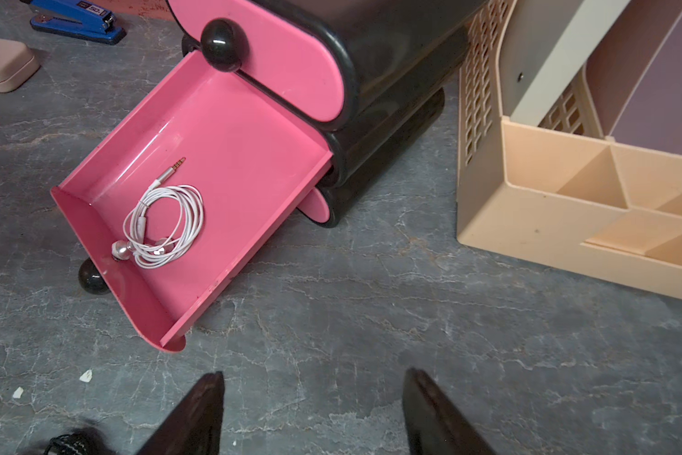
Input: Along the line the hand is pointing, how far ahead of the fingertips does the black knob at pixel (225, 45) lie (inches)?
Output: ~6.1 in
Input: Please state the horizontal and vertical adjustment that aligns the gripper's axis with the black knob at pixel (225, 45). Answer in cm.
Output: 5.5 cm left, 9.1 cm up
